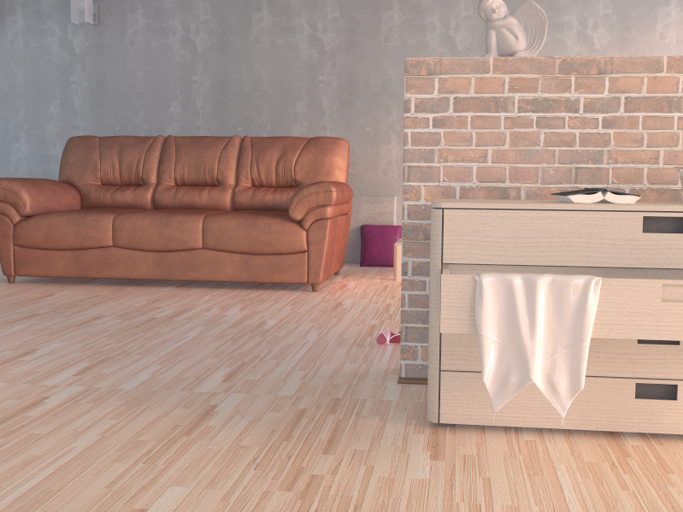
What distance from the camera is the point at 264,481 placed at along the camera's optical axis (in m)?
1.69

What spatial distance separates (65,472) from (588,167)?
5.59ft

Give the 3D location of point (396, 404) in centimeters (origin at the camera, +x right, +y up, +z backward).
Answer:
(16, -44, -226)

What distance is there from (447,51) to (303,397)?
4.23 metres

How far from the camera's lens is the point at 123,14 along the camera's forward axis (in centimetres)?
628

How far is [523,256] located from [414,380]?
2.34 ft

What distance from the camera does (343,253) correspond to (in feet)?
17.0

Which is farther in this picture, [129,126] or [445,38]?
[129,126]

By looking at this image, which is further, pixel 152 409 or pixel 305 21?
pixel 305 21

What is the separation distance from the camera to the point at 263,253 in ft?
14.8

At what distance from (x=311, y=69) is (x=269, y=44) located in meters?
0.40

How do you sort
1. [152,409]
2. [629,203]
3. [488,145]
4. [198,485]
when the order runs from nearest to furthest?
[198,485]
[629,203]
[152,409]
[488,145]

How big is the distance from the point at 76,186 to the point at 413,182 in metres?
3.60

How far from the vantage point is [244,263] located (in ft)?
14.8

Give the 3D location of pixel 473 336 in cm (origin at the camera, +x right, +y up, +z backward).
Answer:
(35, -21, -200)

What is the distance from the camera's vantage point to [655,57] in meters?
2.28

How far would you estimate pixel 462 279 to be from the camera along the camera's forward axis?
70.0 inches

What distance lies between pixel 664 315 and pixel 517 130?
2.83ft

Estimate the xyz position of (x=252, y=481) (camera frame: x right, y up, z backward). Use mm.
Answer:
(-197, -501, -1694)

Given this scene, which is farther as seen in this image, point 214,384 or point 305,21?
point 305,21

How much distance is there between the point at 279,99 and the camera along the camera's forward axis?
616cm

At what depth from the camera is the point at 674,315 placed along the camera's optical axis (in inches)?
67.4

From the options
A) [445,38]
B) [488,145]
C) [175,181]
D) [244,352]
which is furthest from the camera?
[445,38]
